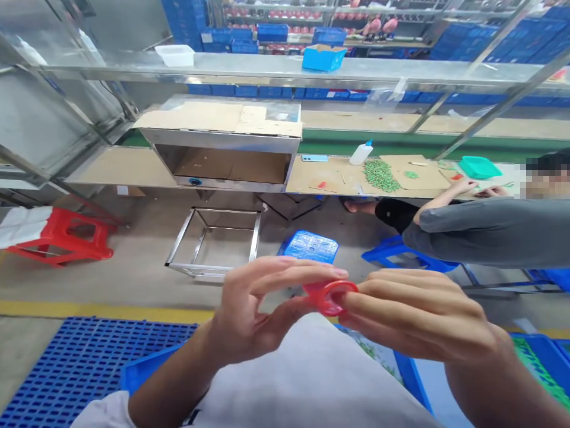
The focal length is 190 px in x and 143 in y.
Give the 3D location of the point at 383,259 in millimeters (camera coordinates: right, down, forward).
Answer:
(716, 451, 1487)

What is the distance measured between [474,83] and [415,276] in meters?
1.480

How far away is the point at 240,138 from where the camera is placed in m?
0.670

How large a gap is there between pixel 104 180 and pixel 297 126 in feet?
3.897

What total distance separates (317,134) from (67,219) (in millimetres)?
1978

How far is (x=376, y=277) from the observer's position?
0.167 meters

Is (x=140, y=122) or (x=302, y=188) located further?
(x=302, y=188)

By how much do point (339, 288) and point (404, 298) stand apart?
4.4 centimetres

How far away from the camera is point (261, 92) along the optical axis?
3216 millimetres

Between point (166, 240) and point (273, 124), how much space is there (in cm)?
144.4

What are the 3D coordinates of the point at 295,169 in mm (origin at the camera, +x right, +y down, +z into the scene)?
(53, -353, 1131)

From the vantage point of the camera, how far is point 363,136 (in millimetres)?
1554

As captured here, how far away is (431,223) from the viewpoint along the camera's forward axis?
0.994 meters

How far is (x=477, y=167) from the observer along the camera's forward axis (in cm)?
128.4

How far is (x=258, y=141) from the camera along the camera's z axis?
67.9 cm

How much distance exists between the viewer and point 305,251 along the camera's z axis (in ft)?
3.532

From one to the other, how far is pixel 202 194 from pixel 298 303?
1.745 metres

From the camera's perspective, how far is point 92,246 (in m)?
1.289

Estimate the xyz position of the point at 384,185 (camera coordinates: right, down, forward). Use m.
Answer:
(0.556, -0.219, 1.148)
